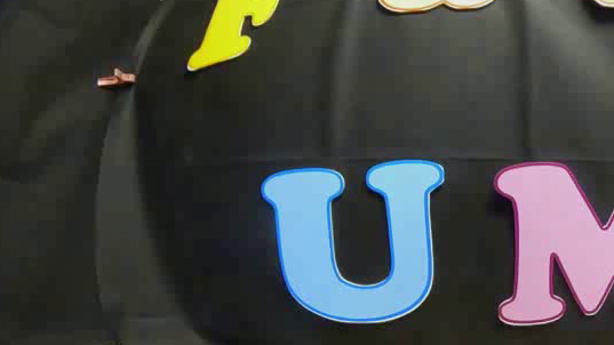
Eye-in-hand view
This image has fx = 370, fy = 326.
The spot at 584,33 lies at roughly 49.1cm from the camera.
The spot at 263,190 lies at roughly 68.6cm from the camera.
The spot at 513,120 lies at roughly 52.0cm from the camera.
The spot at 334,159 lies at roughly 63.8cm from the camera.
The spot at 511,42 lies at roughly 54.7cm from the camera.
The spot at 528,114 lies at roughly 50.9cm from the camera.
